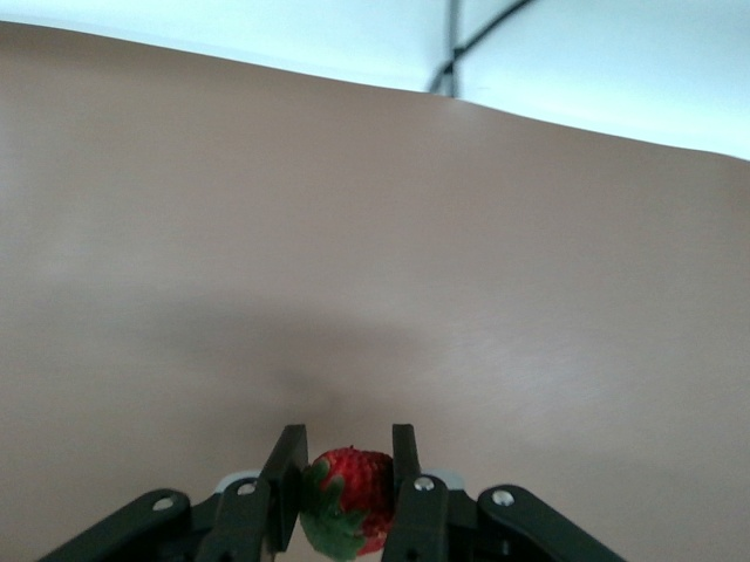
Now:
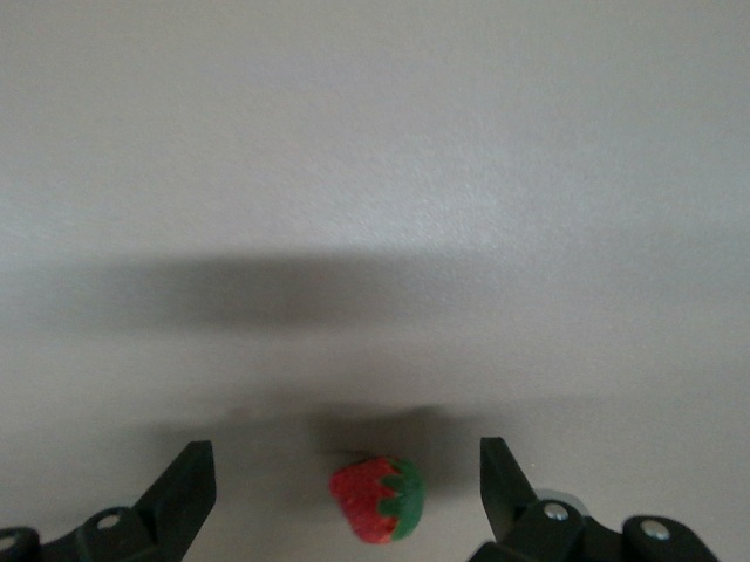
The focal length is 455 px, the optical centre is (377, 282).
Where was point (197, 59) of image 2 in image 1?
[653, 491]
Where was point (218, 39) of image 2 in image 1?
[669, 483]
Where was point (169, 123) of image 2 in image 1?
[626, 527]
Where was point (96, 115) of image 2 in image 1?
[582, 508]
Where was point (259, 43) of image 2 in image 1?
[695, 493]
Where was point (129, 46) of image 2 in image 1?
[612, 472]
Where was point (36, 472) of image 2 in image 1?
out of view
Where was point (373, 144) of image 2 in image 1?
out of view
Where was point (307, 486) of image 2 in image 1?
out of view
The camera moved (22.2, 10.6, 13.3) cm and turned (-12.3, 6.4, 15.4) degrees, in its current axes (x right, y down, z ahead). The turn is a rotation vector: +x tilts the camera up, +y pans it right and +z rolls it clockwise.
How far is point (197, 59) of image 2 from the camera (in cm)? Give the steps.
In image 1: (653, 491)
Lens distortion: small
With the camera's turn undone = (653, 491) rotated by (12.3, -6.4, -15.4) degrees = (603, 311)
Shift in x = 603 - 197 = 406 px
Pixels from centre = 603 - 377 = 226 px
Depth = (focal length * move right - pixels from centre * move ahead) / shift = (455 * 22.2 - 226 * 13.3) / 406 = (10101 - 3005.8) / 406 = 7095.2 / 406 = 17.5 cm
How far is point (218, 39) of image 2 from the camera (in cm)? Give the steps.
In image 1: (669, 483)
Lens distortion: small
With the camera's turn undone = (669, 483) rotated by (12.3, -6.4, -15.4) degrees = (615, 300)
Shift in x = 615 - 218 = 397 px
Pixels from centre = 615 - 377 = 238 px
Depth = (focal length * move right - pixels from centre * move ahead) / shift = (455 * 22.2 - 238 * 13.3) / 397 = (10101 - 3165.4) / 397 = 6935.6 / 397 = 17.5 cm
